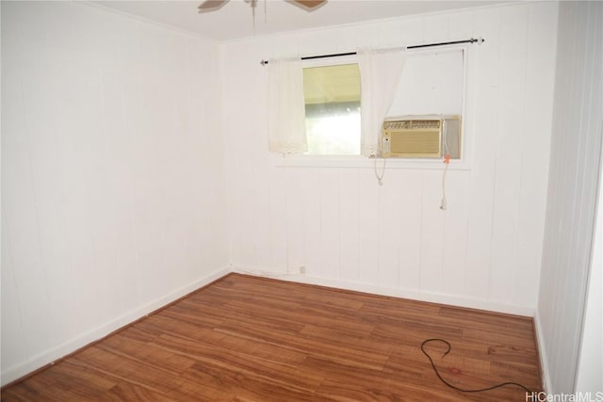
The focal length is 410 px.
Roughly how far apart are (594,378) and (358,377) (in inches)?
52.2

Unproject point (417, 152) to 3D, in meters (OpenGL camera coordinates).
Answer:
(1.00, 0.42, -3.50)

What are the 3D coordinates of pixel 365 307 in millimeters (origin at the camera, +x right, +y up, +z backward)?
(560, -937, -3600)

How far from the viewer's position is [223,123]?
4352 millimetres

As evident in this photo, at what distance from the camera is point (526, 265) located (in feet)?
10.8

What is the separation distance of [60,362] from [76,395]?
471 mm

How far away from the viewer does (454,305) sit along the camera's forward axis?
11.7ft

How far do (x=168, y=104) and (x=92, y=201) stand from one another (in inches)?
43.8

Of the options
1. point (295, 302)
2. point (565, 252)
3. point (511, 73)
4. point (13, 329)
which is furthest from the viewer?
point (295, 302)

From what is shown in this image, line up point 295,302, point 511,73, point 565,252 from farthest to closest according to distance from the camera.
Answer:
1. point 295,302
2. point 511,73
3. point 565,252

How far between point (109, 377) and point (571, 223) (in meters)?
2.81

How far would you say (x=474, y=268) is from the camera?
347cm

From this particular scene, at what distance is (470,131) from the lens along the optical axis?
131 inches

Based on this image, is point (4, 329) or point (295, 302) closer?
point (4, 329)

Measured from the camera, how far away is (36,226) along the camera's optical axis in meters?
2.64

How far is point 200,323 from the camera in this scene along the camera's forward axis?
3.37 metres

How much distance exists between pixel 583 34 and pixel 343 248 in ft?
8.37

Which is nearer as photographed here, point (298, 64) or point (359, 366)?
point (359, 366)

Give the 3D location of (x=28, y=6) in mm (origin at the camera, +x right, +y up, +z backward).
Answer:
(-1704, 1218, -2555)

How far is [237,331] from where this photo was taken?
3199mm

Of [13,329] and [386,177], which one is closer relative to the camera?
[13,329]

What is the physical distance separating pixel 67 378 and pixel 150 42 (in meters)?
2.60

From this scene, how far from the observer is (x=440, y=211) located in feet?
11.5
